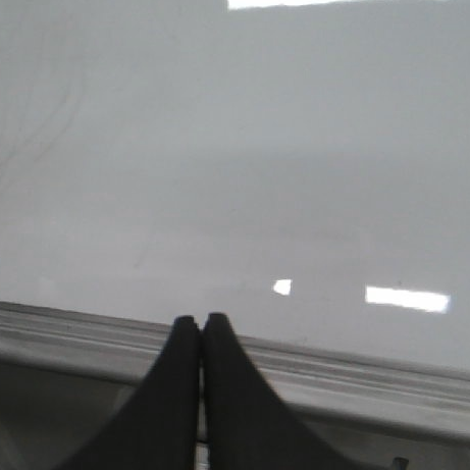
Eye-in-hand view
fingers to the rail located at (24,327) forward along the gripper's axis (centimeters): 4.8
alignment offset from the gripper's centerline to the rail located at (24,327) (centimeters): 6.0 to the left, then 2.5 down
